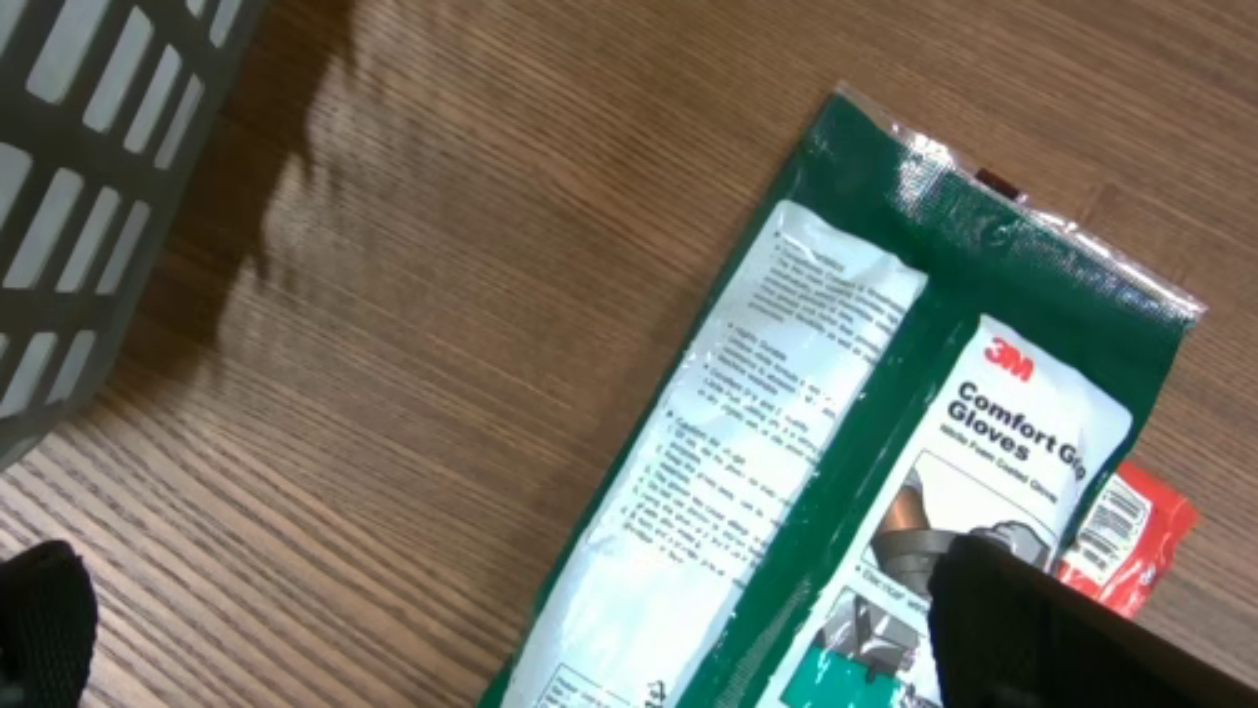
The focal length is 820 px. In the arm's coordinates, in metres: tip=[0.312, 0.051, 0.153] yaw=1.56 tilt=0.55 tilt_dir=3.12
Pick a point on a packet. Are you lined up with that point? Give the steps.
Packet: pixel (1141, 521)
Where the gripper would land: (510, 453)
Gap right in the image ≈ 0.199 m
Gap up in the image ≈ -0.020 m
Image right, in the arm's axes = (cos(yaw), sin(yaw)) = (cos(1.56), sin(1.56)) = (0.011, 1.000)
Image up, in the arm's axes = (-sin(yaw), cos(yaw)) = (-1.000, 0.011)
Move = gap right × image right + gap up × image up = 0.199 × (0.011, 1.000) + (-0.020) × (-1.000, 0.011) = (0.022, 0.199) m
New position = tip + move = (0.312, 0.051) + (0.022, 0.199) = (0.334, 0.250) m
Length of the move = √(0.022² + 0.199²) = 0.200 m
Lined up (within 0.02 m)? 0.200 ≥ 0.02, so no
